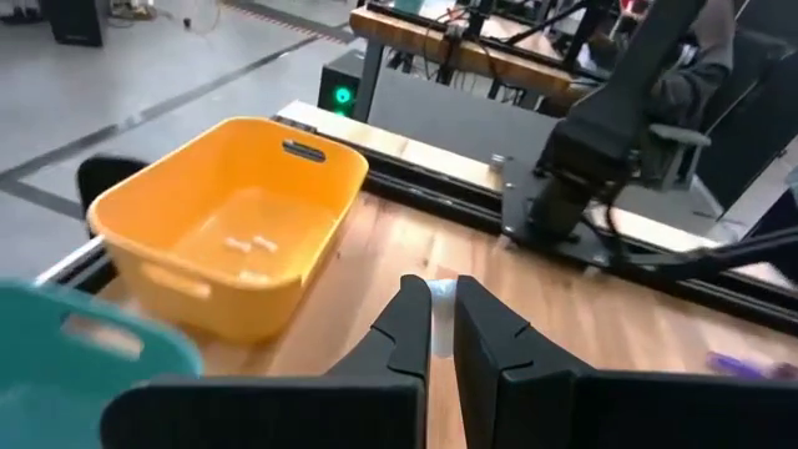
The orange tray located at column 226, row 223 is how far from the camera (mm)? Somewhere near 376 mm.
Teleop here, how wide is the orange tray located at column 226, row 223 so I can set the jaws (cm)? I'd estimate 14.6 cm.
